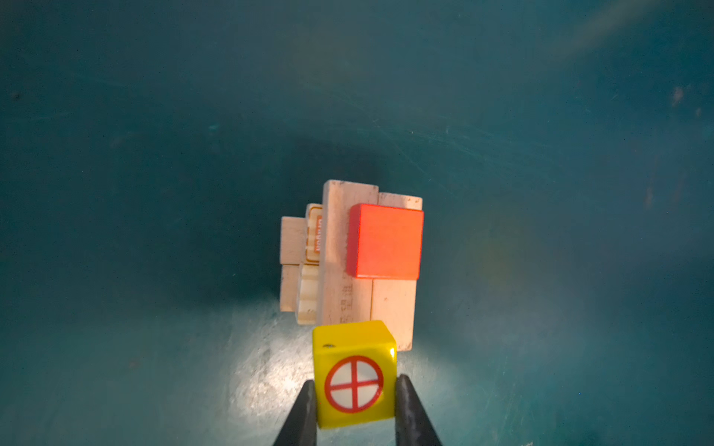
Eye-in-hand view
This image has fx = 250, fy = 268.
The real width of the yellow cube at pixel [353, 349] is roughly 27 mm.
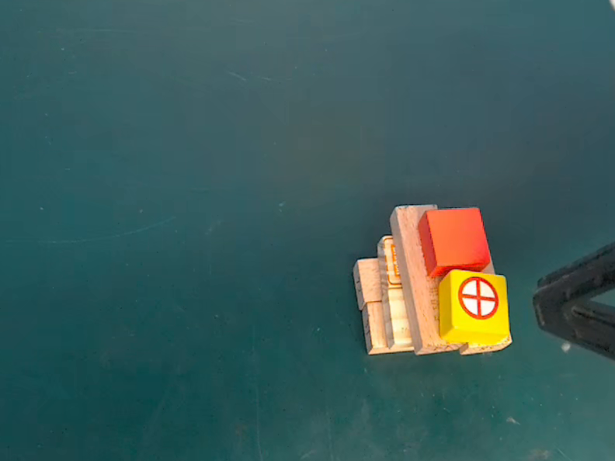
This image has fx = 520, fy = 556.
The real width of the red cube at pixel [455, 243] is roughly 34 mm.
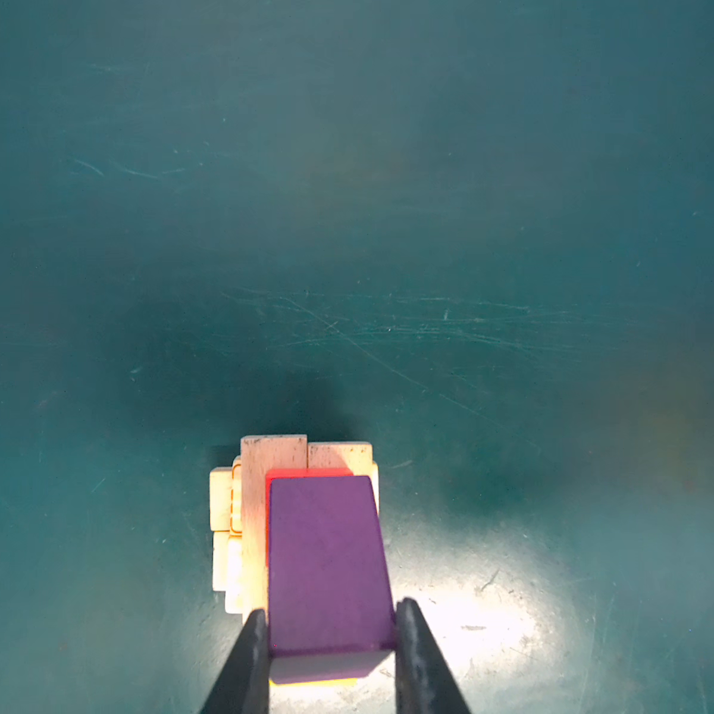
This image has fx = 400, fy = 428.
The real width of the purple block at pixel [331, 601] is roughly 30 mm.
